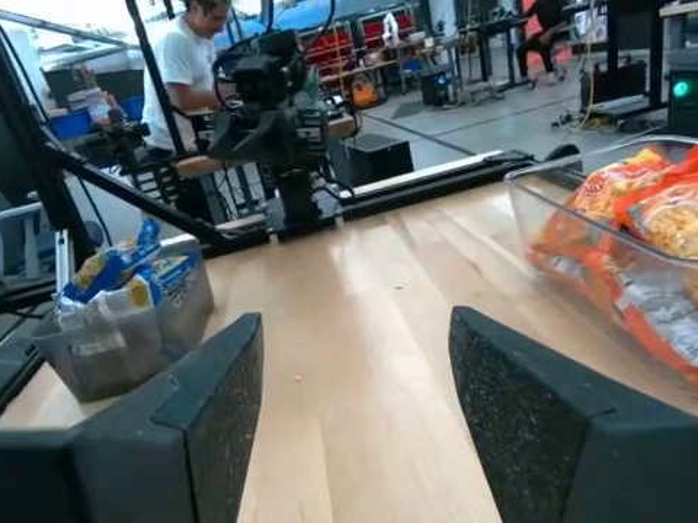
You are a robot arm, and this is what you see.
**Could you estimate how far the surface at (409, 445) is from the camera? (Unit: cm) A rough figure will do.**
Roughly 31 centimetres.

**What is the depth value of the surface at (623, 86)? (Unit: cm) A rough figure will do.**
Roughly 361 centimetres.

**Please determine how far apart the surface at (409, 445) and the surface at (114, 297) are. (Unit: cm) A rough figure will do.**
Roughly 27 centimetres.

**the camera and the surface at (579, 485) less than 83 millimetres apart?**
Yes.

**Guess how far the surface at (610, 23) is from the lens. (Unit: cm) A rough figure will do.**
Roughly 342 centimetres.

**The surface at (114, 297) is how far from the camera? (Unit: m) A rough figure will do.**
Roughly 0.39 metres.

